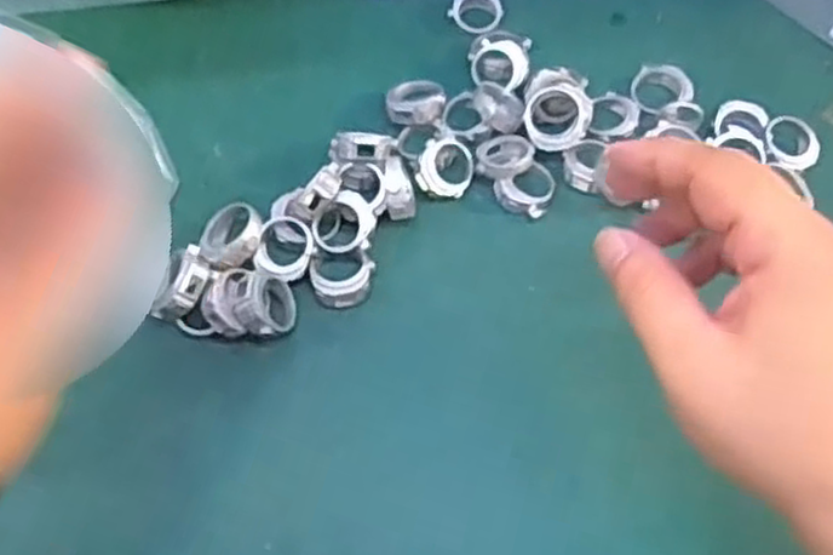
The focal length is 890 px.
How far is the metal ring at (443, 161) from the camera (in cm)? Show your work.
Edge pixels: (445, 136), (445, 199)
True size ≈ 2.7 cm
Size in the image = 199 - 136 = 63 px
Distance from the camera = focal length * true size / size in the image = 890 * 2.7 / 63 = 38.1 cm
